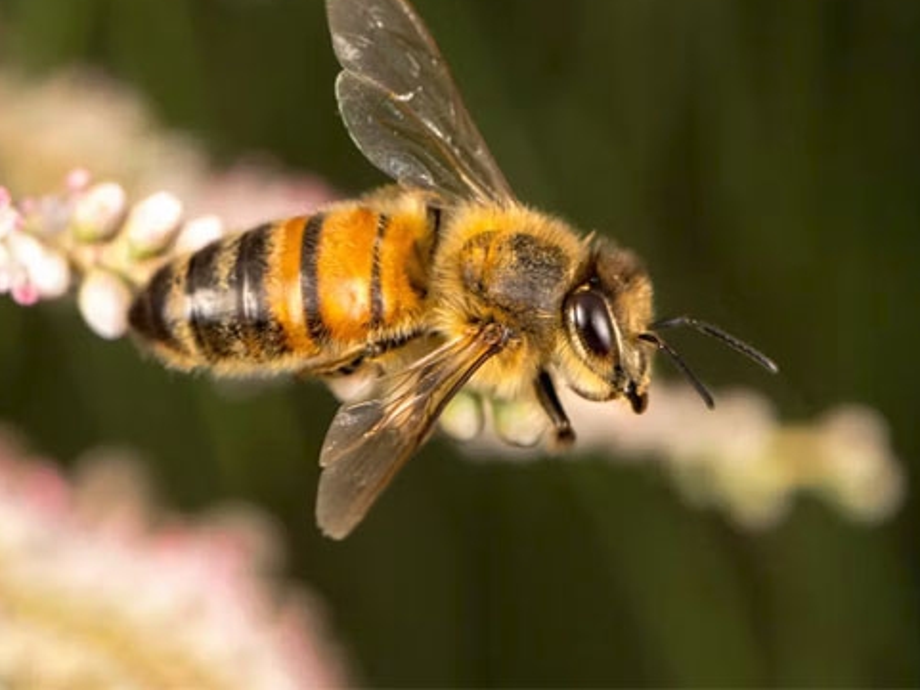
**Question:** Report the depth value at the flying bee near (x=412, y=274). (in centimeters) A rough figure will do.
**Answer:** The flying bee near (x=412, y=274) sits about 7 centimeters away.

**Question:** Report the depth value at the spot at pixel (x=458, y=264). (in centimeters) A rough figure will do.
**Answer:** The spot at pixel (x=458, y=264) sits about 7 centimeters away.

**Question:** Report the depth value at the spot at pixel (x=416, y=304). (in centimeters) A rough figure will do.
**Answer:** The spot at pixel (x=416, y=304) sits about 7 centimeters away.

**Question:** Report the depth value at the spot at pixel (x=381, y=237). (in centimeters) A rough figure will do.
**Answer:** The spot at pixel (x=381, y=237) sits about 7 centimeters away.

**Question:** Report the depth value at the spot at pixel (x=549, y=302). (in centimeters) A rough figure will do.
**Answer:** The spot at pixel (x=549, y=302) sits about 7 centimeters away.

